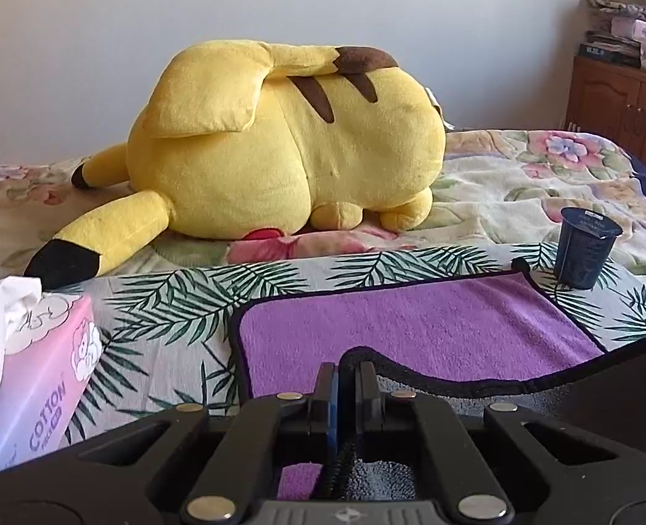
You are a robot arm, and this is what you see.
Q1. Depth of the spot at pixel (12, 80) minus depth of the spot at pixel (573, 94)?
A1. approx. -39.0 cm

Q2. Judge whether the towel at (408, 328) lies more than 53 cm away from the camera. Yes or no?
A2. no

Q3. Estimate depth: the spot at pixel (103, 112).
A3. approx. 133.3 cm

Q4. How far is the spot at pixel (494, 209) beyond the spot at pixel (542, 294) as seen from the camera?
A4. approx. 21.7 cm

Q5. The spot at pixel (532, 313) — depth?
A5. approx. 35.8 cm

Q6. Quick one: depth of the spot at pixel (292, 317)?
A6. approx. 34.9 cm

